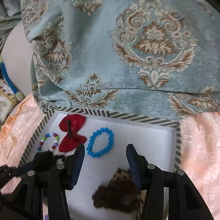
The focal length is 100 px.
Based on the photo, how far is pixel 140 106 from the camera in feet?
0.817

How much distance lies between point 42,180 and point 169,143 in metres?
0.209

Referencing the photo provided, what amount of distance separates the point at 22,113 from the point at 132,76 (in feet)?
1.553

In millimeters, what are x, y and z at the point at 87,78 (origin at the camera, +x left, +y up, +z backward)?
(69, 98, -304)

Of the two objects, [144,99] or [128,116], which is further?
[144,99]

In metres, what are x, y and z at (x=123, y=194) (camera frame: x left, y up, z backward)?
(-0.023, -0.126, -0.120)

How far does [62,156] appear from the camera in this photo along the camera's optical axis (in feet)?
0.638

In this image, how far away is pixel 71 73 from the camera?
31.4cm

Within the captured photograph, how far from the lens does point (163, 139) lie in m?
0.184

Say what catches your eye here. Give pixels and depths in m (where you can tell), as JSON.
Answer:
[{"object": "tray", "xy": [177, 135], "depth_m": 0.160}, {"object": "teal patterned cushion", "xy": [128, 59], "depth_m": 0.233}, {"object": "leopard bow", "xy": [118, 193], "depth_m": 0.122}, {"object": "blue bracelet", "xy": [101, 145]}]

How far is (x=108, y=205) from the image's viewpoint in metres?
0.109

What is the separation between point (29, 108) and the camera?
374 millimetres

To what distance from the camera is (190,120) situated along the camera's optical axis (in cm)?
18.1

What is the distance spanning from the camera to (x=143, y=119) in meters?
0.198

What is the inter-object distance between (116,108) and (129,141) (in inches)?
3.73

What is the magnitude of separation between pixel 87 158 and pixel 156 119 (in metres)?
0.157

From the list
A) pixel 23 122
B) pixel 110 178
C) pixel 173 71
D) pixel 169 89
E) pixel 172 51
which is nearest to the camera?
pixel 110 178

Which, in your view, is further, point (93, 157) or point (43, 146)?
point (43, 146)
